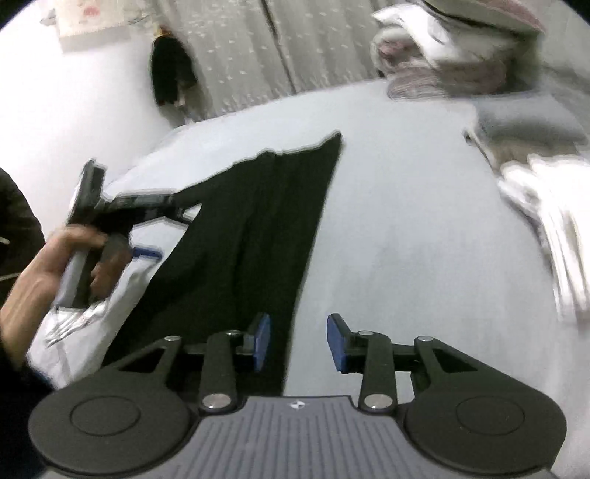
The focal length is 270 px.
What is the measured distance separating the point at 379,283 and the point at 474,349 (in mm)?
110

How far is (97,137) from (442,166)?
234.4cm

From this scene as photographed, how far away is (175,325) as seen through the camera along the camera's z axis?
0.932ft

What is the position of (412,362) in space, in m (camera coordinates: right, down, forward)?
(0.038, 0.035, 0.082)

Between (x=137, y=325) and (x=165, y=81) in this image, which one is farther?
(x=165, y=81)

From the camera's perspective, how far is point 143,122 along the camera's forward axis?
2.05 meters

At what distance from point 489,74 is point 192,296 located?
3.540ft

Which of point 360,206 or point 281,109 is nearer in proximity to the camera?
point 360,206

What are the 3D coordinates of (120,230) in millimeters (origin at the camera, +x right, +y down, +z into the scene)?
(-230, -34, 303)

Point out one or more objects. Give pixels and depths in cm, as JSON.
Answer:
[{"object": "curtain", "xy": [258, 48], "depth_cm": 199.2}]

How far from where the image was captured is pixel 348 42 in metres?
1.83

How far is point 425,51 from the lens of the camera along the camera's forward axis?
0.62 meters

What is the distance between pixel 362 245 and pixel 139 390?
0.27m

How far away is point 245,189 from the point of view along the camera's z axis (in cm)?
49.6

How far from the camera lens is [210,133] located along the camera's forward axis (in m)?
1.14

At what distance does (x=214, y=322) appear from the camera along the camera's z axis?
0.894 feet

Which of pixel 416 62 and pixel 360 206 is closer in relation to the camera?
pixel 360 206

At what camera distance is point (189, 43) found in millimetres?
1972
